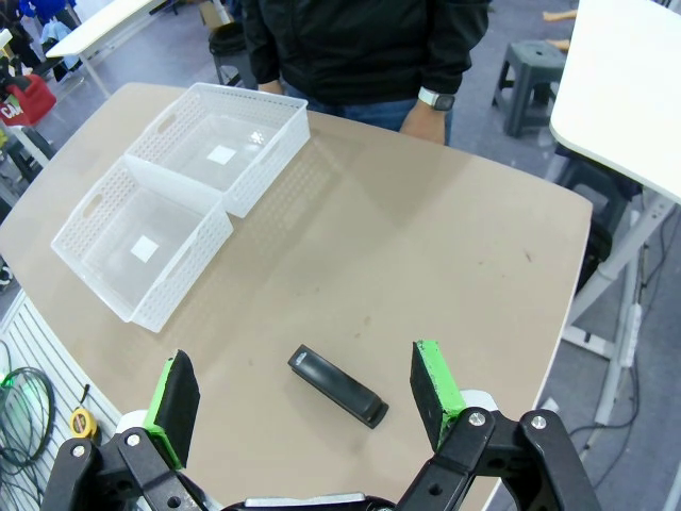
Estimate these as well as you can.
Query: What is the distance between the camera and the stapler at [338, 389]? Reply in plain English.
Result: The depth is 386 mm.
Query: What is the distance between the camera and the pouch at [27, 101]? Reply in plain English.
Result: The depth is 498 mm.
Query: What is the distance between the camera and the point at [597, 455]? Reply in plain English.
Result: The depth is 1018 mm.
Query: What is the distance between the camera and the point at [495, 487]? Reply in plain English.
Result: The depth is 338 mm.
Query: What is the distance between the camera and the point at [498, 22]? Reply in plain English.
Result: The depth is 2357 mm.
Query: What is the distance between the camera and the point at [327, 285]? Reply in plain English.
Result: The depth is 493 mm.
Query: For this image, determine the depth of the point at [173, 451]. Reply in plain English.
Result: 104 mm.
Query: I want to know how far the point at [81, 282] is from the camera. Reply in plain English.
Result: 576 mm, roughly.
